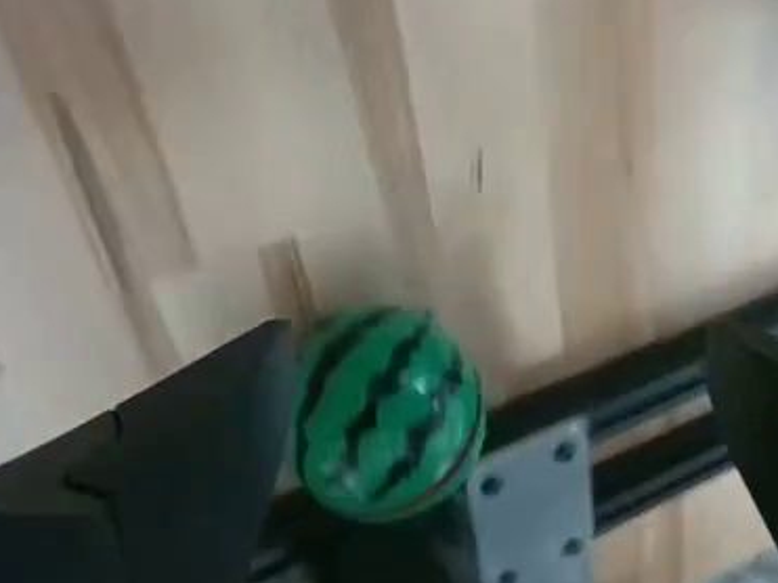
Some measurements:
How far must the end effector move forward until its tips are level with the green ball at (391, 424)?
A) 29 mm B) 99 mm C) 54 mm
C) 54 mm
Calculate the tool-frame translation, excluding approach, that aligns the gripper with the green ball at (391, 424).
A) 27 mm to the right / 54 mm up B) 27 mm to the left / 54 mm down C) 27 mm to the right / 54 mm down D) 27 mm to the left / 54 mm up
B) 27 mm to the left / 54 mm down
